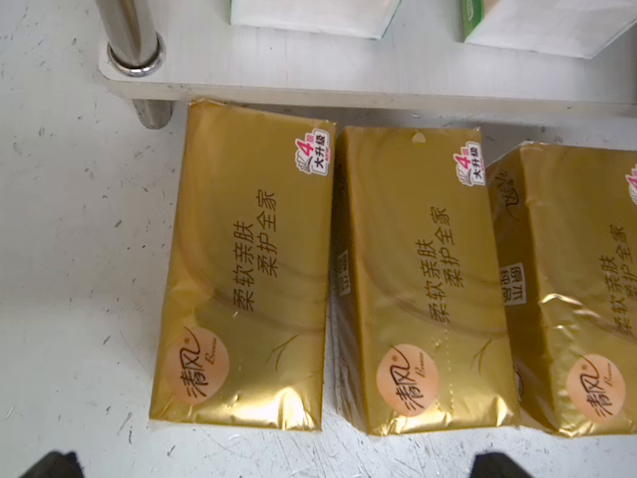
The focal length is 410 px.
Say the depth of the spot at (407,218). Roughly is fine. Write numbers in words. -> Two hundred twenty-six millimetres
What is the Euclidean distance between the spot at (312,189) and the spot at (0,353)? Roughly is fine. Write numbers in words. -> Two hundred seven millimetres
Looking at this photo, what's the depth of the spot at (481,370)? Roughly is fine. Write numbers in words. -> Two hundred sixteen millimetres
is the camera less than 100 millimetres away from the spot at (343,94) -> Nope
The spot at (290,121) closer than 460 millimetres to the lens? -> Yep
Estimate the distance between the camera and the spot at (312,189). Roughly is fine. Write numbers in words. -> Two hundred sixteen millimetres
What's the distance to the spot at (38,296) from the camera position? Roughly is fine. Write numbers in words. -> Two hundred thirty-eight millimetres
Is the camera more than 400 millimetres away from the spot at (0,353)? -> Nope
